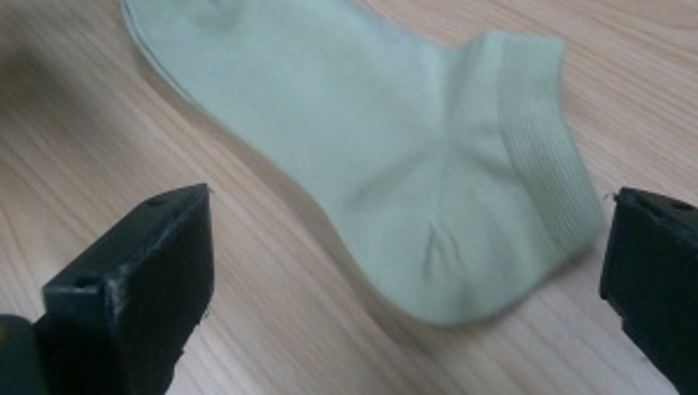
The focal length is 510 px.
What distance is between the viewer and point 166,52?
8.11 inches

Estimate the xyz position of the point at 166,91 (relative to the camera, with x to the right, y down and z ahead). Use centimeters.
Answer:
(-7.1, -4.1, 19.8)

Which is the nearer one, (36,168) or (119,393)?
(119,393)

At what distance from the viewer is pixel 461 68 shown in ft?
0.58

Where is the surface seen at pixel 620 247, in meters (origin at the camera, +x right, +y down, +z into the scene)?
(0.049, 0.009, 0.091)

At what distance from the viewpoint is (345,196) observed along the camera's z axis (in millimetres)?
167

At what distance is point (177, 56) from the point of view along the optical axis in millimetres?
205

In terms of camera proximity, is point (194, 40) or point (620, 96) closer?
point (620, 96)

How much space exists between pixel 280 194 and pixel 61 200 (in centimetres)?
7.9

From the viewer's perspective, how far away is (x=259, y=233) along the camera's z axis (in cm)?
16.6

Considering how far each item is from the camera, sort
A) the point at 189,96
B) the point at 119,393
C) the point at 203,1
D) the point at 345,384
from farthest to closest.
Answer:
the point at 203,1 > the point at 189,96 > the point at 345,384 > the point at 119,393

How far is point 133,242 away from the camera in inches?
2.87

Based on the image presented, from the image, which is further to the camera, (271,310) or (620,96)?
(620,96)

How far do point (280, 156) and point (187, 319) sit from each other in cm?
10.0

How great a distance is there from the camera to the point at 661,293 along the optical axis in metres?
0.08

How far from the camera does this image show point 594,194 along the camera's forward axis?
0.484 ft

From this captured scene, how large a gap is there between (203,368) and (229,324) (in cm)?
1.4

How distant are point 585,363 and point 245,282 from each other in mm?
101

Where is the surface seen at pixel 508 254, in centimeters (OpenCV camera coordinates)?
(4.8, 1.7, 15.2)

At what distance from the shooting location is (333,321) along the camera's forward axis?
0.15 m

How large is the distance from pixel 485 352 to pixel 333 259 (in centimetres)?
5.2

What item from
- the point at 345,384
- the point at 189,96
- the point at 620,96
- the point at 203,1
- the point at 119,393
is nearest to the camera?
the point at 119,393

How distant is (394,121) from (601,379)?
0.335ft
